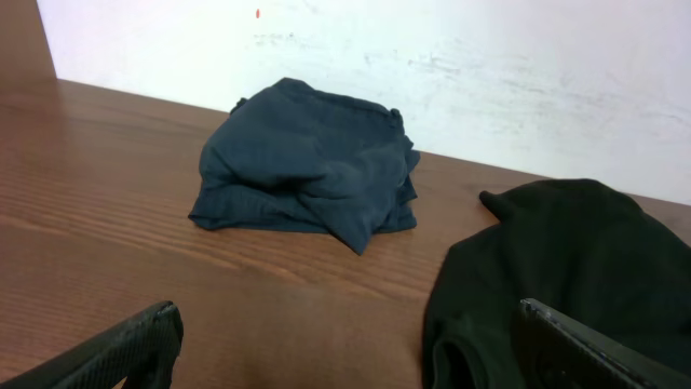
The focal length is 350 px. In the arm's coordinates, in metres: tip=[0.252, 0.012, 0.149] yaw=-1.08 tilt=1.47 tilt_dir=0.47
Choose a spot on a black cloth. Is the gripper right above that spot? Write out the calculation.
Black cloth: at (310, 158)
Going straight down, the gripper lands: below the image
Error right in the image ≈ -0.023 m
Error up in the image ≈ 0.250 m
Image right, in the arm's axes = (cos(yaw), sin(yaw)) = (cos(-1.08), sin(-1.08)) = (0.471, -0.882)
Image up, in the arm's axes = (-sin(yaw), cos(yaw)) = (0.882, 0.471)
Move = error right · image right + error up · image up = -0.023 · (0.471, -0.882) + 0.250 · (0.882, 0.471) = (0.210, 0.138) m
New position = tip + move = (0.252, 0.012) + (0.210, 0.138) = (0.462, 0.150) m
Distance to move = √(0.210² + 0.138²) = 0.251 m
Lined up (within 0.02 m)? 0.251 ≥ 0.02, so no
